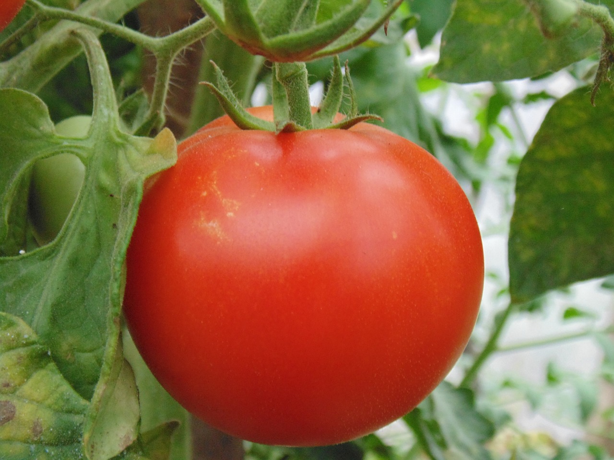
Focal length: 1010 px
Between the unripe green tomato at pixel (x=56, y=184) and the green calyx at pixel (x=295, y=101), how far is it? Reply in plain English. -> The real-world distance between the green calyx at pixel (x=295, y=101) and the unripe green tomato at pixel (x=56, y=184) is approximately 6.6 cm.
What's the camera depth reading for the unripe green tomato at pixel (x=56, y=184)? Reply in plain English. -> The camera sees the unripe green tomato at pixel (x=56, y=184) at a depth of 24.8 cm.
